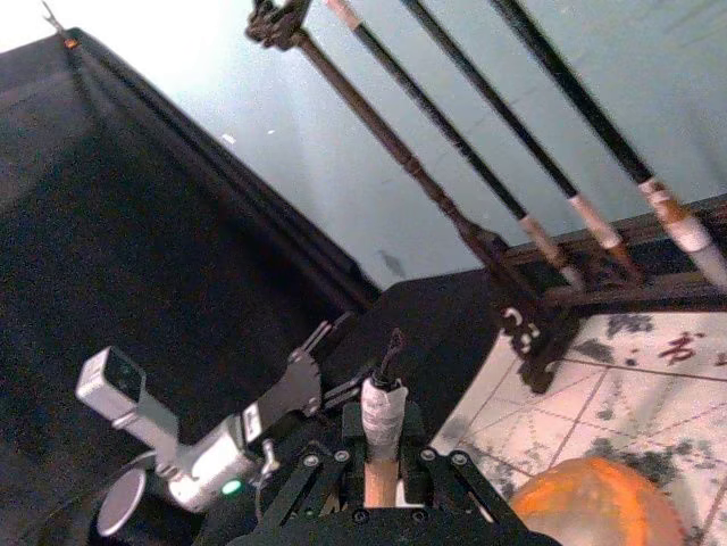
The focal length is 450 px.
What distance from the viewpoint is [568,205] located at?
429mm

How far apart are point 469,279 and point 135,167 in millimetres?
700

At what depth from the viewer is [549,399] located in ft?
1.142

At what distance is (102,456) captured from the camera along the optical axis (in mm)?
820

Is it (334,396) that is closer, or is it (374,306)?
(334,396)

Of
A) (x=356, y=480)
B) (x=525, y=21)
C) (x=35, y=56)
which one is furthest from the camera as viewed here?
(x=35, y=56)

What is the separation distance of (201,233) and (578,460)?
0.822 metres

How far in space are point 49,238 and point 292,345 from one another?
0.506 meters

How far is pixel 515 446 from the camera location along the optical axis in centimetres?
34.0

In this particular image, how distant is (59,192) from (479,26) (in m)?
0.839

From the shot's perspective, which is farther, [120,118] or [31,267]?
[120,118]

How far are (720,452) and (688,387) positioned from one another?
4.6cm

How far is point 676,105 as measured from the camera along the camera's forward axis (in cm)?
30.0

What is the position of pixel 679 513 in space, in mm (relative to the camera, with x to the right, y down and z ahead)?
(160, 121, 223)

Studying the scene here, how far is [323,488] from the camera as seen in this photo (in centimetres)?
13.1

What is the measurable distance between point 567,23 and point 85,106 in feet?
3.012

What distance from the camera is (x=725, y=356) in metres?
0.263

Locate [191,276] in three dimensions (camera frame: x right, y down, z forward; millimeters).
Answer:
(-344, 7, 906)

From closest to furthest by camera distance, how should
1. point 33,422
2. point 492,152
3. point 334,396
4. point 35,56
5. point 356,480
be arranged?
point 356,480 < point 334,396 < point 492,152 < point 33,422 < point 35,56

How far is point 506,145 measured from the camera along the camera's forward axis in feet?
1.400

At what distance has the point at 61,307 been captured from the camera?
82.6cm

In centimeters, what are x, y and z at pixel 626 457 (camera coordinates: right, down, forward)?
(15.9, 11.0, 26.5)

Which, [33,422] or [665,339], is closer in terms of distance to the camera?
[665,339]
